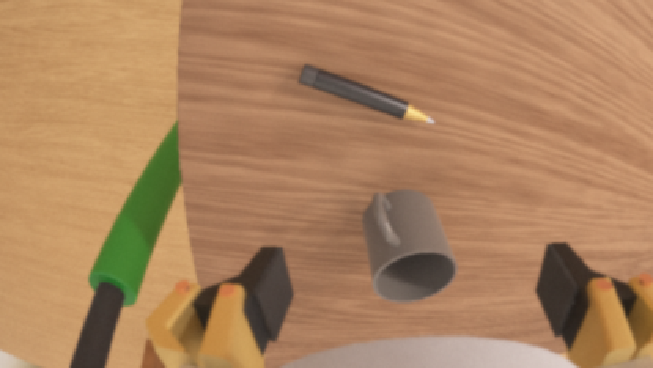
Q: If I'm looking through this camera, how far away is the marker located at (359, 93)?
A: 28.6 cm
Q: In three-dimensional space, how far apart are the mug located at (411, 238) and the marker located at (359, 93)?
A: 14.5 cm
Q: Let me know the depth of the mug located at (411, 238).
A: 31.7 cm
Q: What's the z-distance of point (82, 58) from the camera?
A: 107.2 cm
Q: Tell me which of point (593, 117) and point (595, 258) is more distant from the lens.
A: Point (595, 258)
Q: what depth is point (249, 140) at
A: 33.2 cm
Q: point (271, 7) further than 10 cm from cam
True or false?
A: True
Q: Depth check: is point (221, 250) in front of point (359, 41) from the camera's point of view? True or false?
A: False
